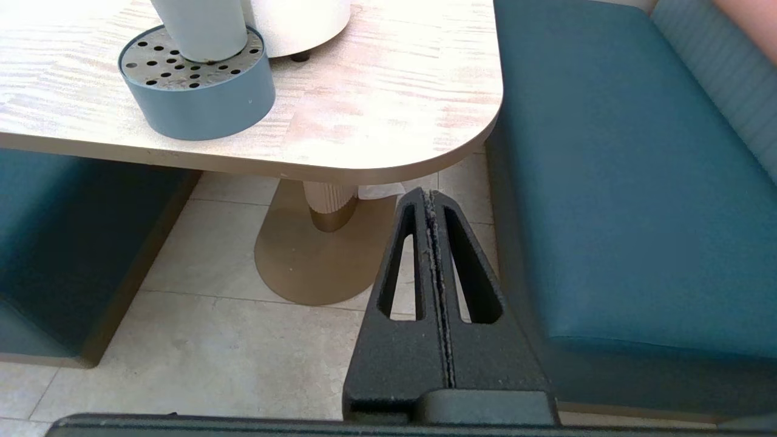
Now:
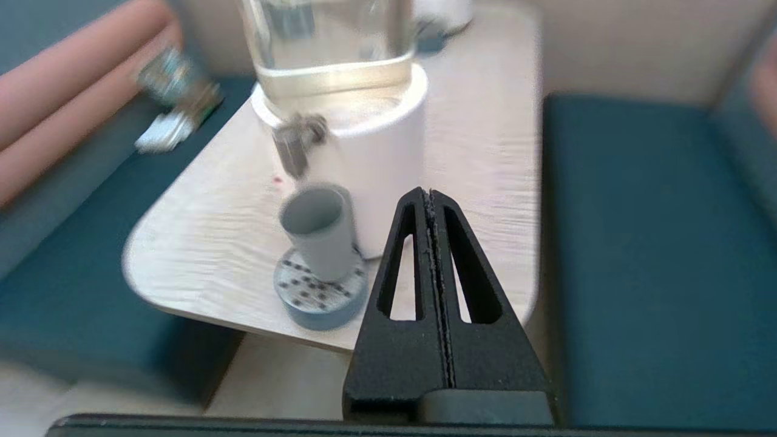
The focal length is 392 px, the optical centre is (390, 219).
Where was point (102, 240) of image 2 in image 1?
out of view
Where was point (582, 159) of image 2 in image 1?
[529, 50]
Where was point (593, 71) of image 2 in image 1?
out of view
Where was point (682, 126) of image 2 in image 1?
[627, 23]
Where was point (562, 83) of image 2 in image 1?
out of view
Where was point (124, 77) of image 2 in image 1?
out of view
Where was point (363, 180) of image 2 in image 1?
out of view
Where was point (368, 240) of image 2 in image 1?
[271, 21]
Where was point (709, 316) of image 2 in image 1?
[669, 189]
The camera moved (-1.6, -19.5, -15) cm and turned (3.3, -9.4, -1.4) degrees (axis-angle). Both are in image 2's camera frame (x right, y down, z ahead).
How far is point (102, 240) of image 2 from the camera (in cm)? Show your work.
In image 1: out of view, so can't triangulate
Depth by eye ≈ 106.5 cm
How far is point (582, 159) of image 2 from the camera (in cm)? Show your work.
In image 1: (529, 50)
Lens distortion: small
Without the rotation = (529, 50) rotated by (-3.3, 9.4, 1.4) degrees = (606, 69)
Parallax in y = 69 − 159 = -90 px
Pixels from centre = 69 − 219 = -150 px
Depth = (focal length × move down − pixels from centre × move ahead) ÷ parallax = (392 × (-19.5) − (-150) × (-15)) ÷ (-90) = (-7644 − 2250) ÷ (-90) = -9894 ÷ (-90) = 109.9 cm
